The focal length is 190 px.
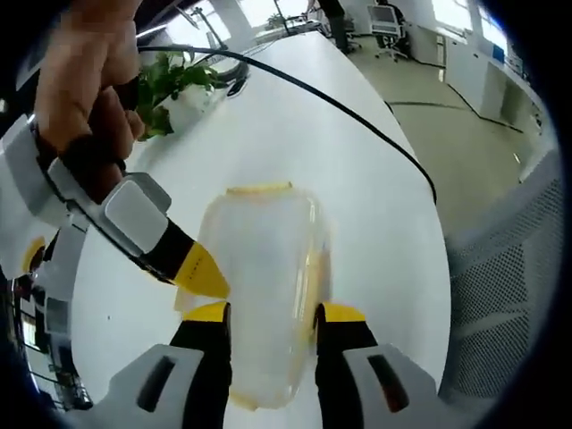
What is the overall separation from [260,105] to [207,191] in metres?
0.262

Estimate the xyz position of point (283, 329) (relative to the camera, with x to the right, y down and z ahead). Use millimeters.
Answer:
(1, 117, 170)

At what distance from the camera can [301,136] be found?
299 mm

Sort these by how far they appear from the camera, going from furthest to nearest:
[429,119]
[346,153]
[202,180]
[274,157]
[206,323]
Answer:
1. [429,119]
2. [202,180]
3. [274,157]
4. [346,153]
5. [206,323]

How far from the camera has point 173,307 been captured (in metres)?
0.219

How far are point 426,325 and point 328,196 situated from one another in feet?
0.631

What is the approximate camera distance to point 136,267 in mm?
291

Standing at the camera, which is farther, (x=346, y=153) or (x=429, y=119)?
(x=429, y=119)

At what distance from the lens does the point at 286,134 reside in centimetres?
31.4

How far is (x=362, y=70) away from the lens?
184.3 centimetres

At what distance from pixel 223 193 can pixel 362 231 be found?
0.212 meters

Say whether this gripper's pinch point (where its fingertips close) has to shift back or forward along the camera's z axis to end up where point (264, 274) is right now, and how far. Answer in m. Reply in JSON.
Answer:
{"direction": "forward", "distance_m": 0.082}

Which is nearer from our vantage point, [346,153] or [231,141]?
[346,153]

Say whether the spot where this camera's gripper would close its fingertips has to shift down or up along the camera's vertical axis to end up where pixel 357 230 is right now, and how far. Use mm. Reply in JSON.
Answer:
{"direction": "up", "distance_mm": 35}

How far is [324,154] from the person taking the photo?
0.264 metres

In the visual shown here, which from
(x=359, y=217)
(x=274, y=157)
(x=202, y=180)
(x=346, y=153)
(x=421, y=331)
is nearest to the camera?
(x=421, y=331)

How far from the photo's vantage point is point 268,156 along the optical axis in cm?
29.8

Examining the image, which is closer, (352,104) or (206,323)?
(206,323)

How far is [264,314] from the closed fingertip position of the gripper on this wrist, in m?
0.083

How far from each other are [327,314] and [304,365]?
10.8cm

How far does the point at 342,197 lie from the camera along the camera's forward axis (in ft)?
0.728

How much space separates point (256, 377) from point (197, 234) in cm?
21.7

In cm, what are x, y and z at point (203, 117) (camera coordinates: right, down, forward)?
(-24.9, -31.0, 50.1)

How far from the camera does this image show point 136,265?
0.967ft

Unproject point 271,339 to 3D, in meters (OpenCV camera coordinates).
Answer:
(-0.012, 0.129, 0.168)

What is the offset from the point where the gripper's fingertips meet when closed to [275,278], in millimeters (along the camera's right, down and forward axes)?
(-5, 18, 76)

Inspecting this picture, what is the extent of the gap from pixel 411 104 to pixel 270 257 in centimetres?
207.2
